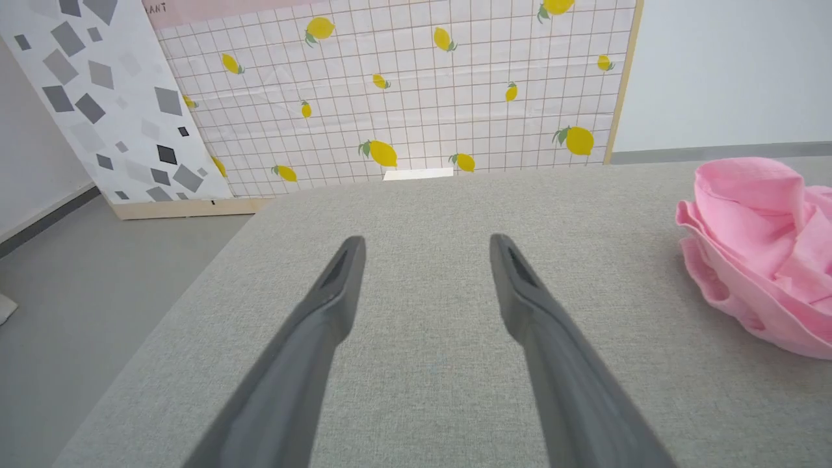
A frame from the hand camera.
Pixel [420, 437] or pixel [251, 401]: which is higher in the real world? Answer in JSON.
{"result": "pixel [251, 401]"}
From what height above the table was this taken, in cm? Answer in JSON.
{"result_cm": 23.0}
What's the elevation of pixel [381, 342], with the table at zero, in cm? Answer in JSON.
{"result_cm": 0.0}
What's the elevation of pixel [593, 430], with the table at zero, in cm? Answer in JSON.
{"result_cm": 16.6}
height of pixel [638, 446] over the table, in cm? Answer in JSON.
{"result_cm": 16.6}
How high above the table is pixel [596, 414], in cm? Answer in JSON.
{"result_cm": 16.6}
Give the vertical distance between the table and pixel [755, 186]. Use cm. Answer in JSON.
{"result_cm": 6.6}
